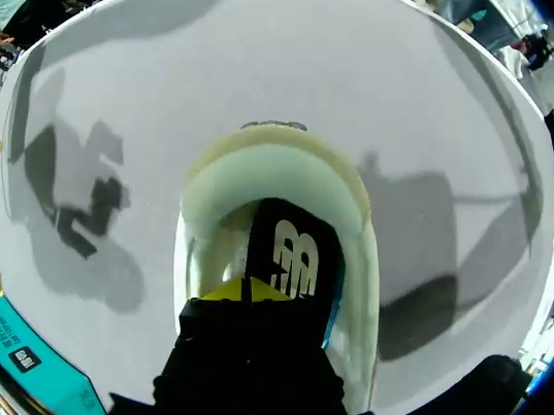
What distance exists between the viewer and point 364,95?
0.16 metres

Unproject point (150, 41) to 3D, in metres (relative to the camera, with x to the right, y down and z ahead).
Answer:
(-0.132, -0.179, 0.154)

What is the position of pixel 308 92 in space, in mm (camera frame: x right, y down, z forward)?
(28, -93, 158)

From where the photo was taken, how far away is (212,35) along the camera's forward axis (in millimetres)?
156

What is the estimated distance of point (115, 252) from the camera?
15.4 cm

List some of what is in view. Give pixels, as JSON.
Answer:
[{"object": "black foam insole", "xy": [291, 250]}]

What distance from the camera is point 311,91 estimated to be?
158 millimetres

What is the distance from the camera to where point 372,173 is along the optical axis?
0.16 m

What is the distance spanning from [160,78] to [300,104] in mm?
131

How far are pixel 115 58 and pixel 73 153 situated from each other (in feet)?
0.40

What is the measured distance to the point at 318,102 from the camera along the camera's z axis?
158 millimetres

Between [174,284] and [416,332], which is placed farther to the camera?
[416,332]

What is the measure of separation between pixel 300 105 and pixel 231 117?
0.181 feet

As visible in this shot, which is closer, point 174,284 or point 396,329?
point 174,284

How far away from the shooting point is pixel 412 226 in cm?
16.1

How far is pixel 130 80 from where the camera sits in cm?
15.3

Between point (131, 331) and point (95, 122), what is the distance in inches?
8.55
